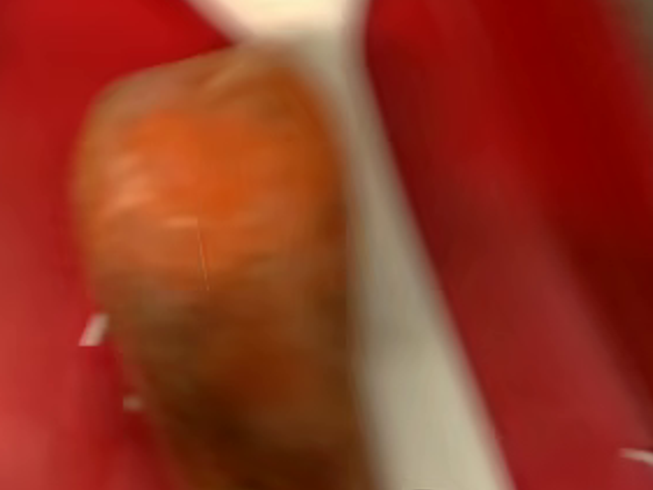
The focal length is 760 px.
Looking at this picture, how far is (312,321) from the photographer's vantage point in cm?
9.2

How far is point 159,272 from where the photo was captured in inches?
3.37

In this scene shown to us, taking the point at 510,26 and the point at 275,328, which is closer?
the point at 275,328

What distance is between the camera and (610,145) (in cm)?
12.6

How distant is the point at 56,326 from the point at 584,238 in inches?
3.44

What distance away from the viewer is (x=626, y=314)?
13.5cm

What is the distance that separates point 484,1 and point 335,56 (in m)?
0.026

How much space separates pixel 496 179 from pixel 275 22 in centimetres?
4.5

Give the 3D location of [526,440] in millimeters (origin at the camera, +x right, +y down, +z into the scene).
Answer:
(34, 34, 136)

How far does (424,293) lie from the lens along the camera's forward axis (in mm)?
127

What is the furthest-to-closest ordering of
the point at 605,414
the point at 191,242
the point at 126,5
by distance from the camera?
1. the point at 605,414
2. the point at 126,5
3. the point at 191,242

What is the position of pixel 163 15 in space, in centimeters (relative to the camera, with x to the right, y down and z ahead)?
(-2.5, -3.6, 11.5)

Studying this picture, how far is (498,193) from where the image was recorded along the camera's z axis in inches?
5.09

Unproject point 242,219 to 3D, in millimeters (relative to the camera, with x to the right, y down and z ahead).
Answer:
(-10, -3, 86)

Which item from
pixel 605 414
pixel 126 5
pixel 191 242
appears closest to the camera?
pixel 191 242

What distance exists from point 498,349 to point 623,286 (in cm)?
2.2

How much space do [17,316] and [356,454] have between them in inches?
2.27

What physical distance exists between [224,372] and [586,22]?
7.7 centimetres

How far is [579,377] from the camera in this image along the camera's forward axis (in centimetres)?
13.7

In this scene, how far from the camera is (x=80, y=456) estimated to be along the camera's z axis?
12.1cm

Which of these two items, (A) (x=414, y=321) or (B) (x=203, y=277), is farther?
(A) (x=414, y=321)

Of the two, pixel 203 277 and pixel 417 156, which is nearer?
pixel 203 277

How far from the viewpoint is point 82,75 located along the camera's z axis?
0.373ft
